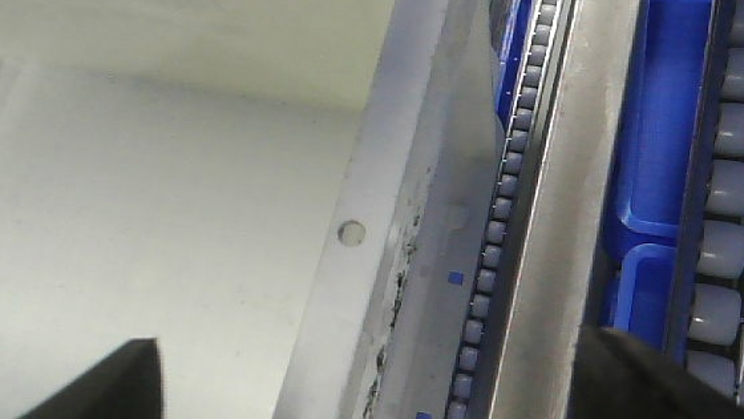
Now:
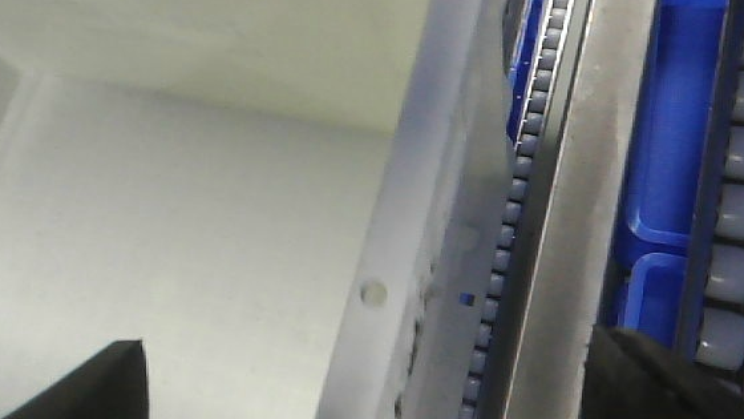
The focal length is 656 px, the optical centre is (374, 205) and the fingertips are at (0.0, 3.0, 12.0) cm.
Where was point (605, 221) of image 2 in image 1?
[594, 198]
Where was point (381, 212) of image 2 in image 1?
[358, 153]
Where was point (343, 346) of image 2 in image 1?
[320, 284]
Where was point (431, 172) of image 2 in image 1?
[410, 111]
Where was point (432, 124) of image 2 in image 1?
[411, 65]
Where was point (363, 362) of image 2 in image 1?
[340, 300]
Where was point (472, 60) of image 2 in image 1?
[453, 12]
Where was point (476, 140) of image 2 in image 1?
[460, 112]
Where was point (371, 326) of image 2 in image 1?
[349, 264]
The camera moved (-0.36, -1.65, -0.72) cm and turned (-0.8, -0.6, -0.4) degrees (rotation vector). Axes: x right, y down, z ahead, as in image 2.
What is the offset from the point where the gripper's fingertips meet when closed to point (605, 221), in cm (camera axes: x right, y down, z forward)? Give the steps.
In image 1: (594, 198)
Lens distortion: small
Without the rotation = (594, 198) rotated by (0.8, 0.6, 0.4) degrees = (602, 190)
Disparity in y = 190 − 221 = -31 px
Pixels from centre = 190 − 205 = -15 px
Depth = (focal length × move down − pixels from centre × move ahead) / disparity = (656 × (-1.65) − (-15) × (-0.72)) / (-31) = (-1082.4 − 10.8) / (-31) = -1093.2 / (-31) = 35.3 cm
Right of the camera = (x − centre x) × depth / focal length = (605 − 374) × 35.3 / 656 = 12.4 cm
Down from the camera = (y − centre y) × depth / focal length = (221 − 205) × 35.3 / 656 = 0.9 cm
Offset = (right, down, depth) − fingertips = (12.4, 0.9, 35.3) − (0.0, 3.0, 12.0) = (12.4, -2.1, 23.3) cm
Is that point where the fingertips would close? no
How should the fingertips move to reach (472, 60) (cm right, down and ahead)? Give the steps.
In image 1: (453, 12)
Lens distortion: small
Without the rotation = (453, 12) rotated by (0.8, 0.6, 0.4) degrees = (462, 2)
Disparity in y = 2 − 60 = -58 px
Pixels from centre = 2 − 205 = -203 px
Depth = (focal length × move down − pixels from centre × move ahead) / disparity = (656 × (-1.65) − (-203) × (-0.72)) / (-58) = (-1082.4 − 146.16) / (-58) = -1228.56 / (-58) = 21.2 cm
Right of the camera = (x − centre x) × depth / focal length = (472 − 374) × 21.2 / 656 = 3.2 cm
Down from the camera = (y − centre y) × depth / focal length = (60 − 205) × 21.2 / 656 = -4.7 cm
Offset = (right, down, depth) − fingertips = (3.2, -4.7, 21.2) − (0.0, 3.0, 12.0) = (3.2, -7.7, 9.2) cm
Is that point where the fingertips would close? no
